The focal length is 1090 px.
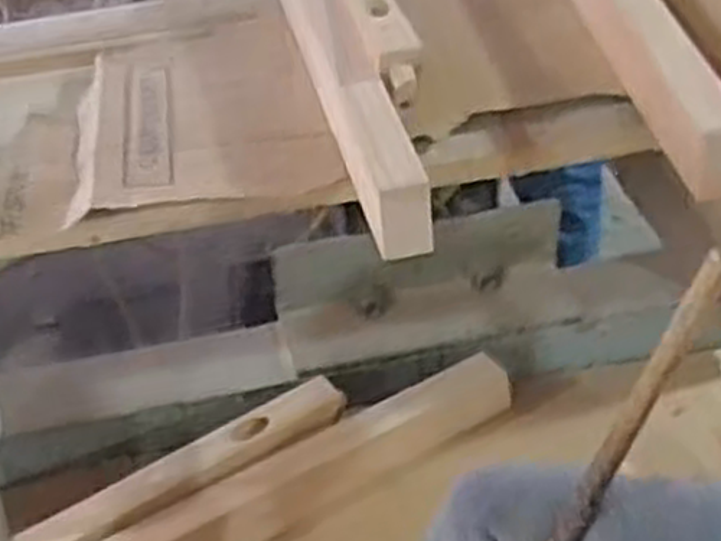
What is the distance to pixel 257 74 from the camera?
826mm

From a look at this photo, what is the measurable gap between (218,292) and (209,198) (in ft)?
5.441

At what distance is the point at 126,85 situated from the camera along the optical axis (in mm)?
813

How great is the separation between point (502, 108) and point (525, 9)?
14.3 centimetres

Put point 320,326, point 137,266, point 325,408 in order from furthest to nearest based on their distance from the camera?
point 137,266, point 320,326, point 325,408

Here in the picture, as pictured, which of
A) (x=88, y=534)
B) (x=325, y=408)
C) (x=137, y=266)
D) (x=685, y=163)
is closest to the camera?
(x=685, y=163)

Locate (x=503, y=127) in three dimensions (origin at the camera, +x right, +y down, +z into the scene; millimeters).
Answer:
(99, -98, 764)

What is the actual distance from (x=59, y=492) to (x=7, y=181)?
31.8 cm

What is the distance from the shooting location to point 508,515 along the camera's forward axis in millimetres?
197

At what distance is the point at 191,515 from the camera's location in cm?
77.4

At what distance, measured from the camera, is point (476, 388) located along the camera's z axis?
88.3 cm

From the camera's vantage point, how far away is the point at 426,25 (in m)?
0.876

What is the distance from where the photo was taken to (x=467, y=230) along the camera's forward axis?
952 mm

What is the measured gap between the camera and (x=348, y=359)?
0.901 meters

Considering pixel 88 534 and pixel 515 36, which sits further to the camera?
pixel 515 36

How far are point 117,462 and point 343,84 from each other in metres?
0.390

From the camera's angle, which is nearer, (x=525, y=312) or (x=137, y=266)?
(x=525, y=312)

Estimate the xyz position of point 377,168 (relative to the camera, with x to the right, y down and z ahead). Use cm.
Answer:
(0.9, -5.8, 62.9)

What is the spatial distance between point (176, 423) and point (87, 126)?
0.253m

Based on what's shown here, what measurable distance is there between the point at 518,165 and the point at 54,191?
31.3 cm

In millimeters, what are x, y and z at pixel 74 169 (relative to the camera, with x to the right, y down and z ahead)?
(-189, -66, 722)

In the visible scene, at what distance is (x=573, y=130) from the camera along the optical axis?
763 millimetres
